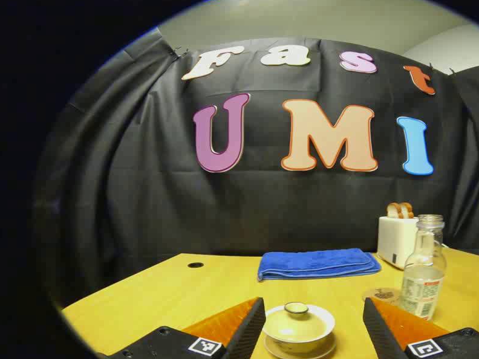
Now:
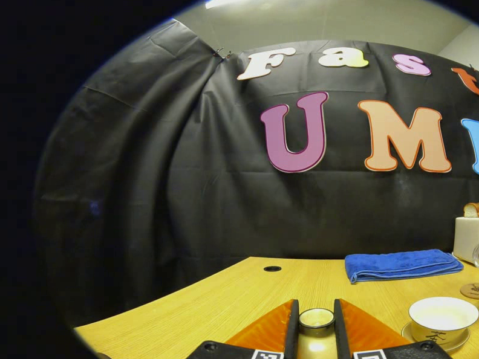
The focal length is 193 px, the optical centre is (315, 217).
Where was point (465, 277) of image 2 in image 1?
[378, 279]
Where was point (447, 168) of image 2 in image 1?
[372, 167]
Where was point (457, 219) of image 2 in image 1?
[380, 218]
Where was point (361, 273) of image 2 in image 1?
[268, 272]
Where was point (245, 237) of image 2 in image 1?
[175, 235]
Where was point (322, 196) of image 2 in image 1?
[241, 195]
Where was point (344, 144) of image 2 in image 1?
[264, 144]
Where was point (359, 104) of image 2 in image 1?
[284, 103]
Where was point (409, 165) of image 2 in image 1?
[328, 165]
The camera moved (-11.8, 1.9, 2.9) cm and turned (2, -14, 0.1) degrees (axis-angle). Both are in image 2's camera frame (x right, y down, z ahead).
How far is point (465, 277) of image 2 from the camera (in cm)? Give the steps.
Same point in image 1: (378, 279)
Lens distortion: too large to triangulate
Depth: about 35.9 cm
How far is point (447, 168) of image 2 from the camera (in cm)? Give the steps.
Same point in image 1: (372, 167)
Lens distortion: too large to triangulate
Depth: about 56.9 cm
